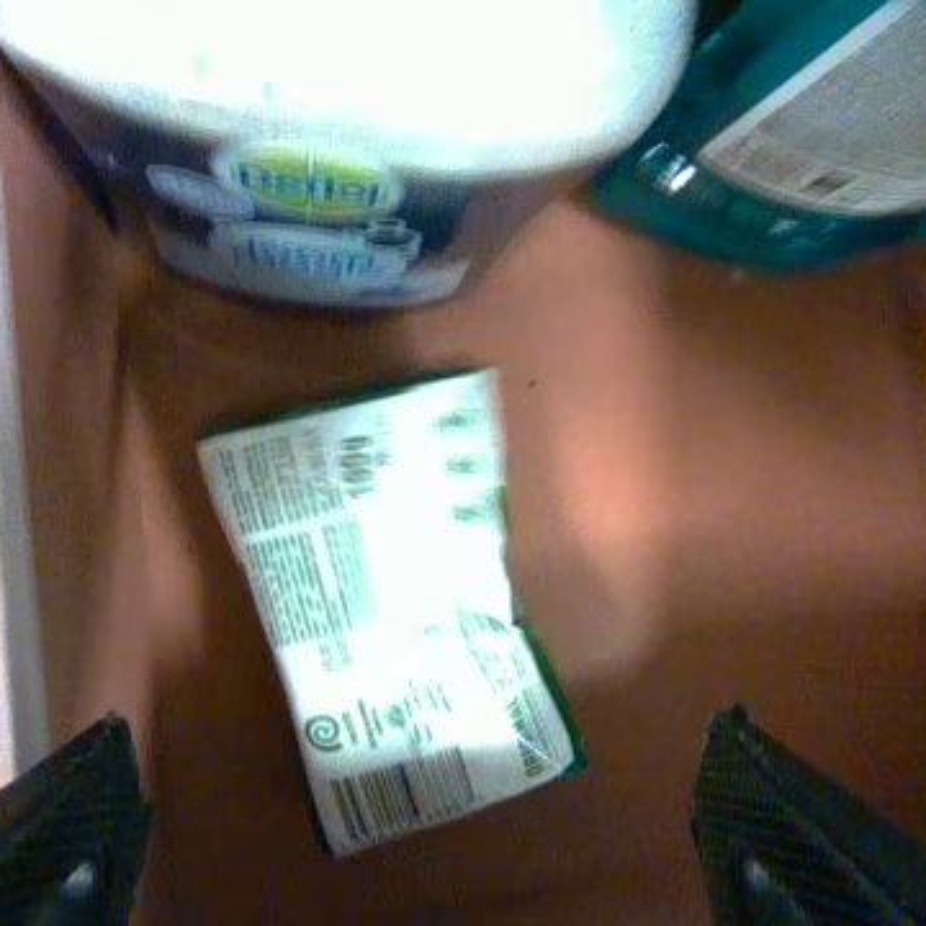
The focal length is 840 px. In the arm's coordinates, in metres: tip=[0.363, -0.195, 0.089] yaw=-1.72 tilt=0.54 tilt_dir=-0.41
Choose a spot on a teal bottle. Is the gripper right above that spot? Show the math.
Teal bottle: pixel (862, 106)
Spot straight below the gripper: (372, 669)
Error right in the image: about 0.071 m
Error up in the image: about 0.092 m
Image right, in the arm's axes = (cos(yaw), sin(yaw)) = (cos(-1.72), sin(-1.72)) = (-0.149, -0.989)
Image up, in the arm's axes = (-sin(yaw), cos(yaw)) = (0.989, -0.149)
Move = error right * image right + error up * image up = 0.071 * (-0.149, -0.989) + 0.092 * (0.989, -0.149) = (0.080, -0.084) m
Goal = tip + move = (0.363, -0.195) + (0.080, -0.084) = (0.443, -0.279) m
Distance to move = sqrt(0.080^2 + (-0.084)^2) = 0.116 m
Lined up (within 0.02 m)? 0.116 >= 0.02, so no
